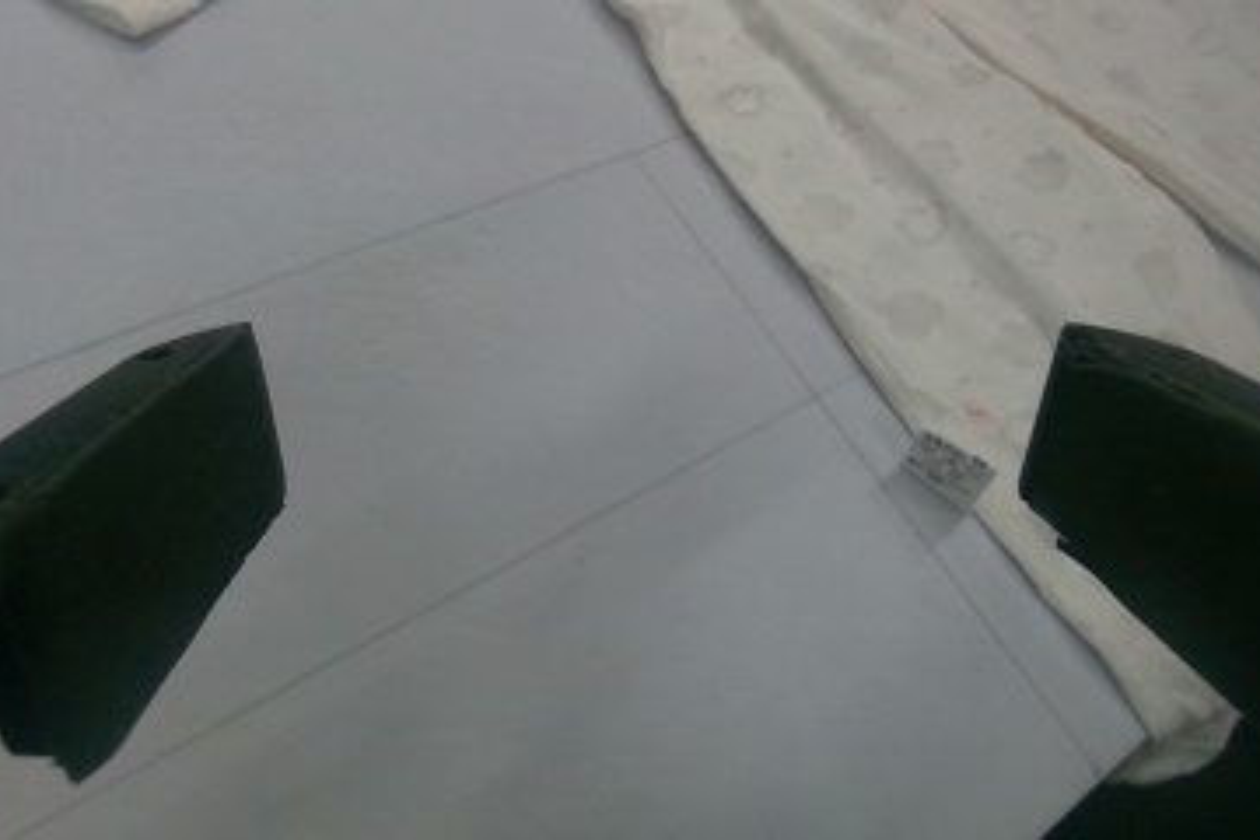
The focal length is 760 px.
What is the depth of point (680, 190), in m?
0.225
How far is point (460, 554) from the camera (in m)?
0.169
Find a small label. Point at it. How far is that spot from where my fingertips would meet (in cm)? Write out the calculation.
Where the fingertips would meet: at (632, 387), depth ≈ 10.8 cm
Small label: at (946, 470), depth ≈ 18.3 cm
Forward = object depth - fingertip depth = 18.3 - 10.8 = 7.5 cm
Right of the fingertips ≈ 7.9 cm
Down from the fingertips ≈ 1.7 cm
Straight-line distance = √(forward² + right² + down²) = √(7.5² + 7.9² + 1.7²) = 11.0 cm
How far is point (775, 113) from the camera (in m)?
0.241
